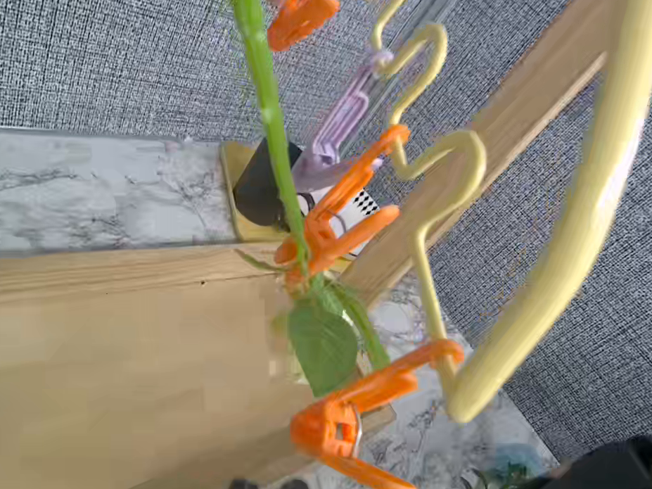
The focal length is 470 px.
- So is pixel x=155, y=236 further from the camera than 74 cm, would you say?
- no
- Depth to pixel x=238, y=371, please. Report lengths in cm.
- 49.2 cm
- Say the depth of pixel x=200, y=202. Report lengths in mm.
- 624 mm
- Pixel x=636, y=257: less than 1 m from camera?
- yes
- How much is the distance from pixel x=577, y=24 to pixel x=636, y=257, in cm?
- 47.2 cm
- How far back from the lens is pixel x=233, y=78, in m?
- 0.713 m
